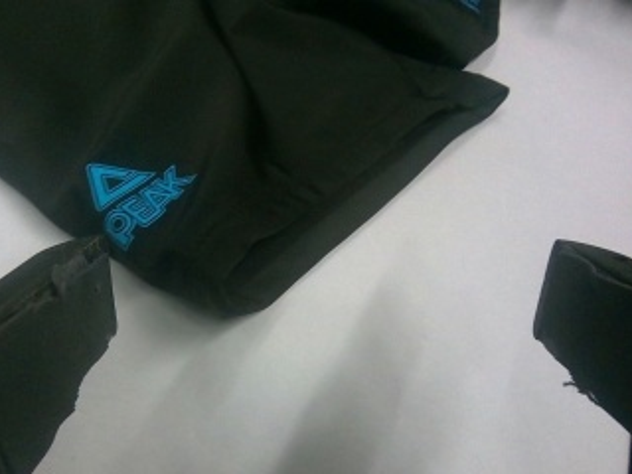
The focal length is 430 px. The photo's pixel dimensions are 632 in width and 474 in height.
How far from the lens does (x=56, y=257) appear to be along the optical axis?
71mm

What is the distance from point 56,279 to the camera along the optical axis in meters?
0.066

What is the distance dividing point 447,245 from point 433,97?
0.082 metres

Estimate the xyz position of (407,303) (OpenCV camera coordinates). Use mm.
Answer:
(32, 23, 153)

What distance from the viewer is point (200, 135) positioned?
15.8cm

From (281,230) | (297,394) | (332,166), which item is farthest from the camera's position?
(332,166)

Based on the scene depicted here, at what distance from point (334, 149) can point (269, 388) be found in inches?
3.93

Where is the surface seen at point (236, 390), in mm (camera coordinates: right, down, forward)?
(-23, 44, 121)

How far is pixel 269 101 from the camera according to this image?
0.182m

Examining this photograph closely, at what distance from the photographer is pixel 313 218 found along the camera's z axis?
15.8 centimetres

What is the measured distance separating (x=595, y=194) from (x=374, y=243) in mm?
127

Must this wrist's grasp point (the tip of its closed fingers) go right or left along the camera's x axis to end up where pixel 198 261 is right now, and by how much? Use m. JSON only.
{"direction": "left", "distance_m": 0.036}

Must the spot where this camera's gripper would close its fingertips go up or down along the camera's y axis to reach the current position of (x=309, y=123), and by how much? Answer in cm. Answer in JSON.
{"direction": "up", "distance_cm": 5.6}

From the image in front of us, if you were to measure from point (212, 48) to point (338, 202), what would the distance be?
0.091m

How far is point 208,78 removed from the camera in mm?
177

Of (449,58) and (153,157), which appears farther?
(449,58)

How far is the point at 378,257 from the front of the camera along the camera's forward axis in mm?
160

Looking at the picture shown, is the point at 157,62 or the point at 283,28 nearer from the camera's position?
the point at 157,62

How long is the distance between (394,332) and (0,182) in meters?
0.140

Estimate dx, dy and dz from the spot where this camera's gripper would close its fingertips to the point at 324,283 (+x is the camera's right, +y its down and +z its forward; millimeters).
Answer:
(2, 8, 34)

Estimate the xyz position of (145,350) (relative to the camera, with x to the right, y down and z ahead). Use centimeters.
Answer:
(-4.9, 3.3, 12.0)

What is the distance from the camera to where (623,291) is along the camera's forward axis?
0.072m

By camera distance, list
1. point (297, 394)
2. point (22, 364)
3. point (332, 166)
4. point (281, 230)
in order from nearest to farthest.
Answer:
point (22, 364) → point (297, 394) → point (281, 230) → point (332, 166)

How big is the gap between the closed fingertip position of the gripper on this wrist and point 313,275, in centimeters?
3.5

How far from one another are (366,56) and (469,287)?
0.125m

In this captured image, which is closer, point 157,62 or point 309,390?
point 309,390

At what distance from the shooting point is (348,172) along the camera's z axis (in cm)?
17.5
